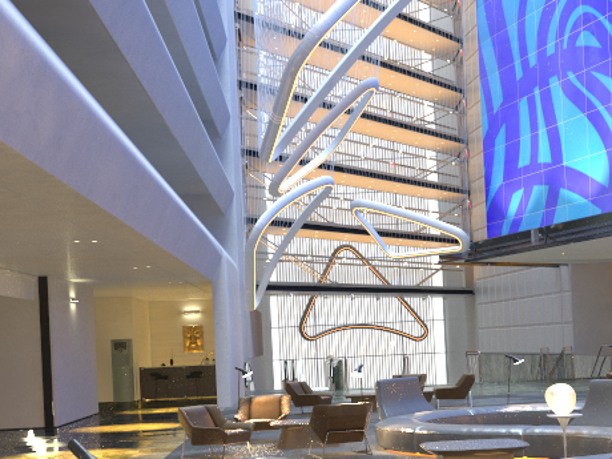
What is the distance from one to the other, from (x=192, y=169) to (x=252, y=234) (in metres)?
2.79

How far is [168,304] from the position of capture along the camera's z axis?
43.4 meters

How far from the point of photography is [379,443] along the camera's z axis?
1724cm

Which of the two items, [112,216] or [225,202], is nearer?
[112,216]

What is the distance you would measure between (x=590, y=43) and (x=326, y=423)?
22.1m

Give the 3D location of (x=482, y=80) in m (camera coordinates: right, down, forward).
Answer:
(6.21, -5.21, 42.20)

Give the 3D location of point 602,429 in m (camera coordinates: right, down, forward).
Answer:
(3.62, 2.44, 14.27)

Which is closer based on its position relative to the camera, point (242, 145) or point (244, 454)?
point (244, 454)

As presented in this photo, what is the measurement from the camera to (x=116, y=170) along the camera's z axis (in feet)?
48.7

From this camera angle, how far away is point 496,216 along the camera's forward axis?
135 feet

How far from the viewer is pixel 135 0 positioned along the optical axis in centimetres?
1703

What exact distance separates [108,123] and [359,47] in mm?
15856

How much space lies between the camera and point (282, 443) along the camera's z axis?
18.2 meters

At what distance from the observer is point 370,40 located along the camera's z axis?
94.5ft

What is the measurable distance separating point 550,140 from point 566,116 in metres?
1.17

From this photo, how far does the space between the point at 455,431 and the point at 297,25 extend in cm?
3524

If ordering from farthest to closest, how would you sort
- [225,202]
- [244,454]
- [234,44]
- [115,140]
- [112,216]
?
1. [234,44]
2. [225,202]
3. [244,454]
4. [112,216]
5. [115,140]

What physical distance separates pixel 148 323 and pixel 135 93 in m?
20.3

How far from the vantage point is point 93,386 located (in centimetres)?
3122

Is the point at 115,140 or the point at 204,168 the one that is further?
the point at 204,168

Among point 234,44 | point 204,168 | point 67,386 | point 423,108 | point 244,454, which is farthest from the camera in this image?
point 423,108

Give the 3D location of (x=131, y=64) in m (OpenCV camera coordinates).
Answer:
(-2.67, -2.50, 18.26)

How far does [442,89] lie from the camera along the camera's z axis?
197ft
